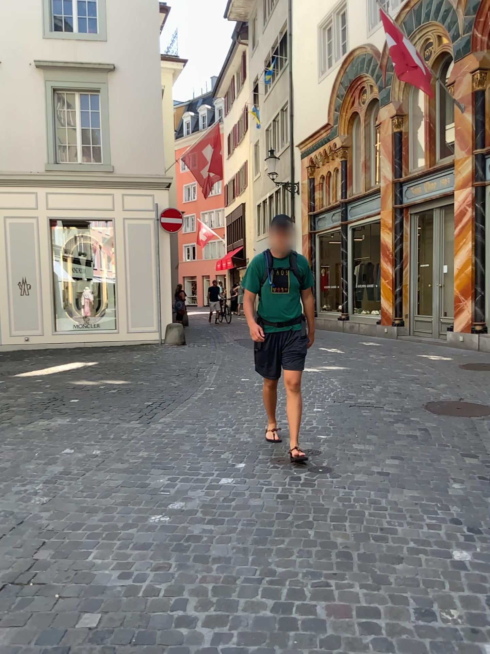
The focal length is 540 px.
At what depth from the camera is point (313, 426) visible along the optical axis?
195 inches

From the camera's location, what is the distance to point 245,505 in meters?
3.26

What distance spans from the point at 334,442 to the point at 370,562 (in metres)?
1.94

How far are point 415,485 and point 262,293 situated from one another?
1773mm

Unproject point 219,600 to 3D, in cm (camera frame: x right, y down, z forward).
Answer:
(-11, 116, 229)

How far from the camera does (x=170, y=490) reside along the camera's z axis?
3.56 metres

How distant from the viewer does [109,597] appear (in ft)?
7.70

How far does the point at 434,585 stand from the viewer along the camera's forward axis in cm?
239

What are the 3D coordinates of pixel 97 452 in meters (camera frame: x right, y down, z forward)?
(-1.21, 1.03, 4.43)

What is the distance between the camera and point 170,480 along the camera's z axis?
3752mm

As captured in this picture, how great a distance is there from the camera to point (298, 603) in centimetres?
225

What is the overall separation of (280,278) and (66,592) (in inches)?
103

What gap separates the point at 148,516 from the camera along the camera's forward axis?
316 centimetres

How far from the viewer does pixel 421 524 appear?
300 cm

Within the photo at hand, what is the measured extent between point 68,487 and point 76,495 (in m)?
0.17

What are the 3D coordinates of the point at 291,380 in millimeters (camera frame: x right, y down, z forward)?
(350, 433, 4238)
